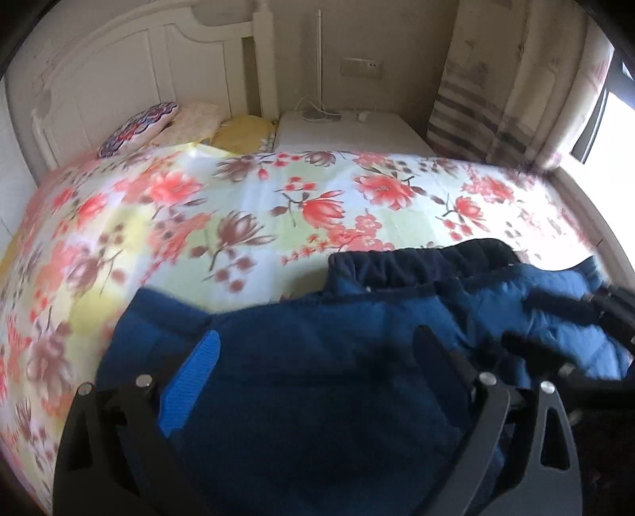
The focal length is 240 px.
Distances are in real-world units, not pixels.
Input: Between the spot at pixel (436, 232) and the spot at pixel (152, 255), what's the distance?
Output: 12.7in
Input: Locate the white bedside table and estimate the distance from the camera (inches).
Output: (349, 131), 29.5in
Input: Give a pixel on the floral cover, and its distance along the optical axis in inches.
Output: (246, 222), 10.4in
